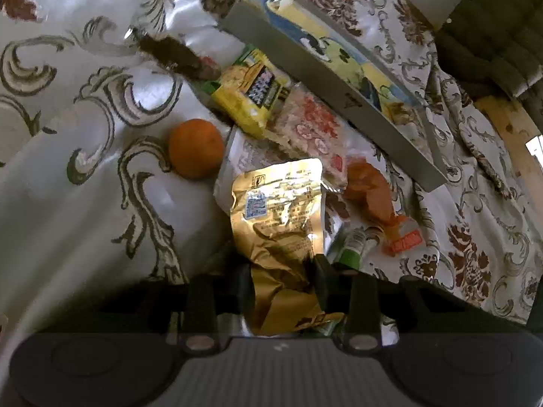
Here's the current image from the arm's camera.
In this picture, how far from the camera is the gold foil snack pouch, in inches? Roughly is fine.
6 in

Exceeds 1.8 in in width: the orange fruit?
nope

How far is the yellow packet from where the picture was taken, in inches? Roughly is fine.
8 in

